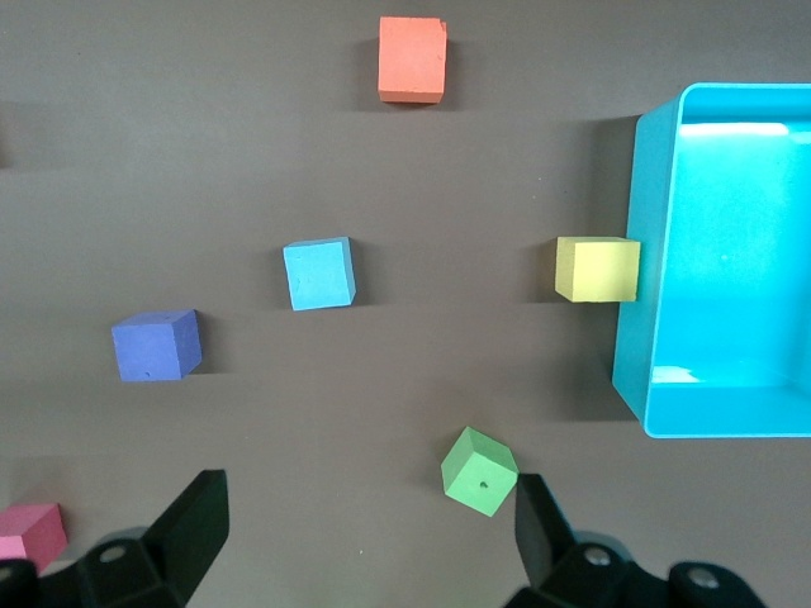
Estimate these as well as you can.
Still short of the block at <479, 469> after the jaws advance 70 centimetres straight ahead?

no

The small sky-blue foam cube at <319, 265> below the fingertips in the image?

no

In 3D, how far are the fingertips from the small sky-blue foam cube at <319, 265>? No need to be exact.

13 inches

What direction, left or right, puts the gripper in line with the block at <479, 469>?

right

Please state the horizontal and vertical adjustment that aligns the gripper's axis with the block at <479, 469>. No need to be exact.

right: 4 inches and down: 6 inches

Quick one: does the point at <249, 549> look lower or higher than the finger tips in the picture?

lower

